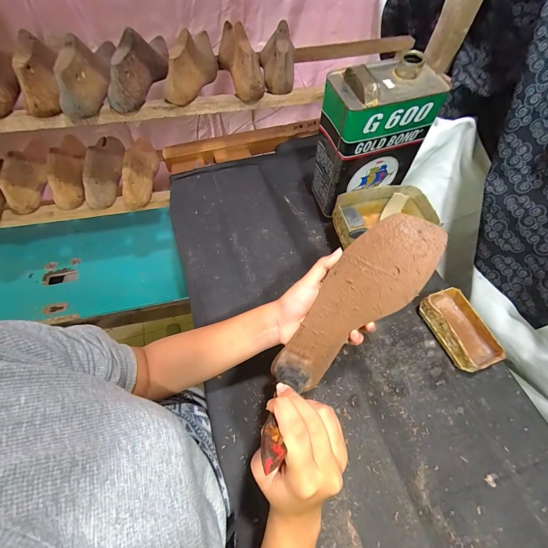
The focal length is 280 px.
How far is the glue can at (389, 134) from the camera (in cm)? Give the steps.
Edges: (330, 72), (330, 217)
Actual size: about 26.7 cm
Size in pixels = 217 - 72 = 145 px
Distance = focal length * actual size / size in pixels = 280 * 26.7 / 145 = 51.6 cm
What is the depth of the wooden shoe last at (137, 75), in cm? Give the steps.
Edges: (127, 27), (127, 113)
Actual size: about 15.2 cm
Size in pixels = 113 - 27 = 86 px
Distance = focal length * actual size / size in pixels = 280 * 15.2 / 86 = 49.5 cm
